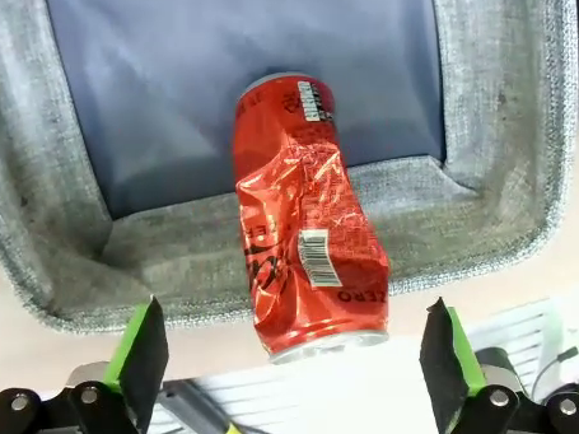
From where the camera sits, does the spot at pixel (41, 251) lie nearer than the spot at pixel (281, 260)? (Y/N) -> N
The spot at pixel (190, 98) further away than the spot at pixel (561, 215)? (Y/N) -> Y
Which is further into the scene, the spot at pixel (87, 50) or the spot at pixel (397, 215)? -> The spot at pixel (397, 215)
